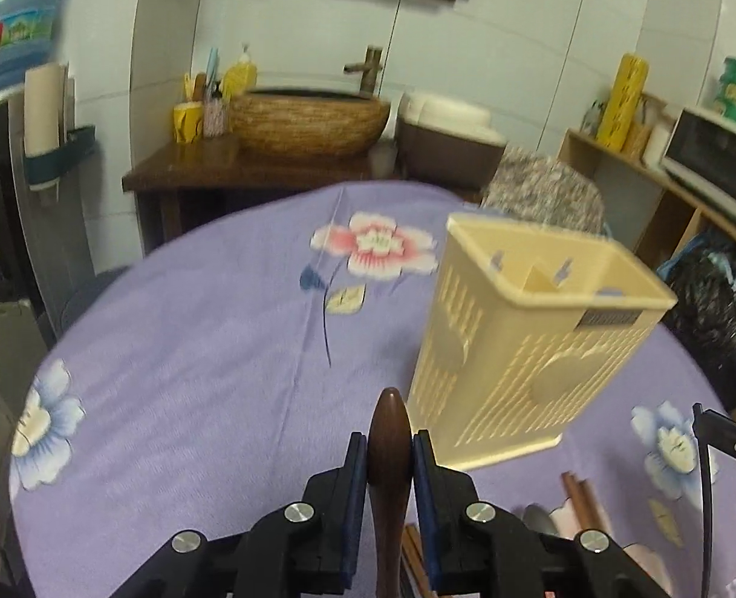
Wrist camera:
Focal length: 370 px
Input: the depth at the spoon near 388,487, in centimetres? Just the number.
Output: 10.9
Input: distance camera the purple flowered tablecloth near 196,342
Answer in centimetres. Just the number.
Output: 29.5
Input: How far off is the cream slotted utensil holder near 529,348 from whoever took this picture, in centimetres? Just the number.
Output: 15.9
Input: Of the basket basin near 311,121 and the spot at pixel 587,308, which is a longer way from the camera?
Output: basket basin near 311,121
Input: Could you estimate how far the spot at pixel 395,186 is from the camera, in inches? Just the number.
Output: 23.7
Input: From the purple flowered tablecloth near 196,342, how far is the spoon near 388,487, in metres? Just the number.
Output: 0.243
